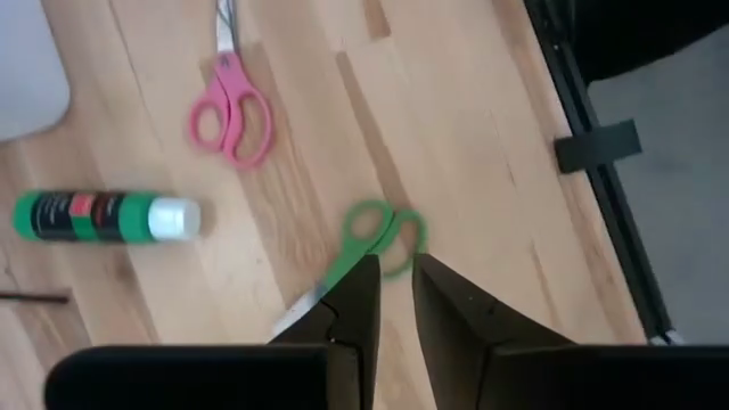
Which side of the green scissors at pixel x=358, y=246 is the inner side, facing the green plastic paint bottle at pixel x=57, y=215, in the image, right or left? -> left
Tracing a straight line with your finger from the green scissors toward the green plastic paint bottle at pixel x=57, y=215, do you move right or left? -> left
